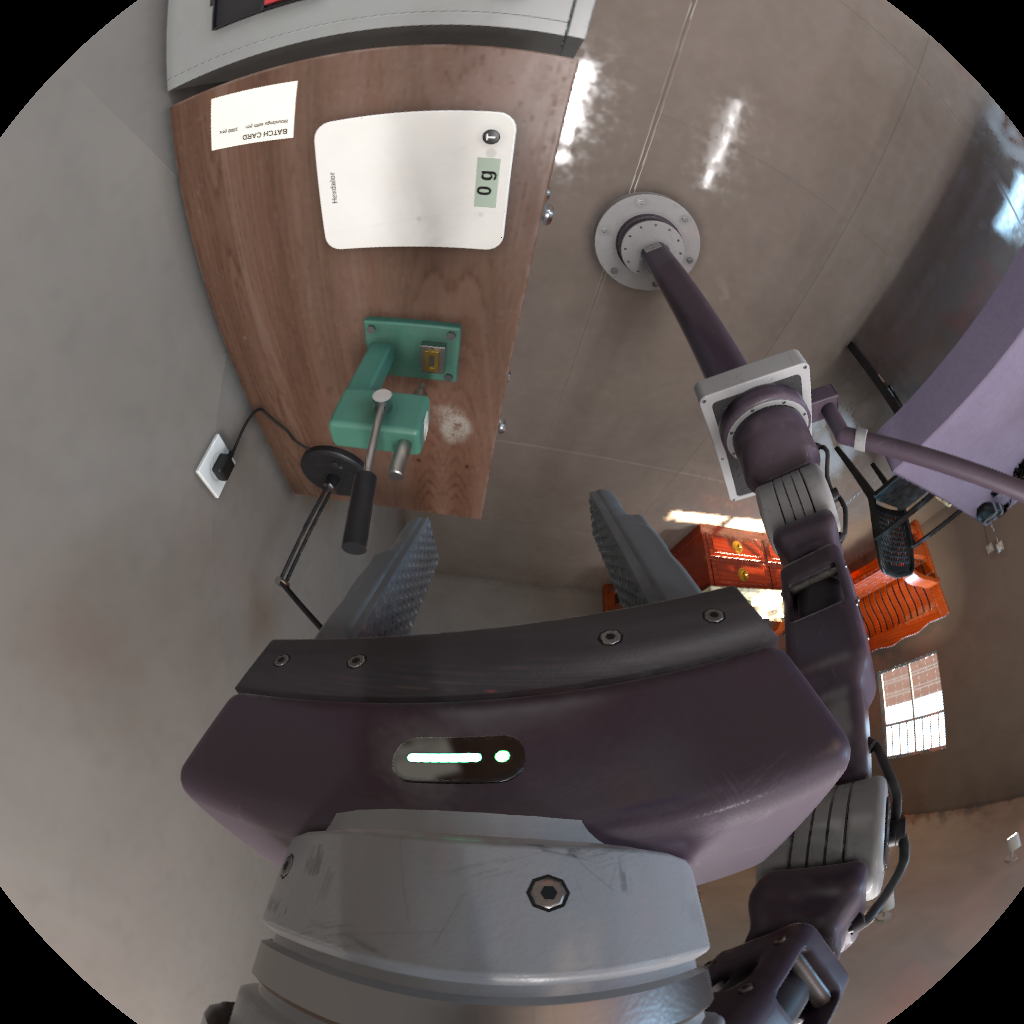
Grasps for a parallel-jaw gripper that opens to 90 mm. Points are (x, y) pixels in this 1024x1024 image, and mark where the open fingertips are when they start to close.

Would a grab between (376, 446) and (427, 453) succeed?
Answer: Yes

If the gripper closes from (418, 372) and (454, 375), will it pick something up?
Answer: No

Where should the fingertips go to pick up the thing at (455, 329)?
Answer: [[378, 452], [426, 457]]

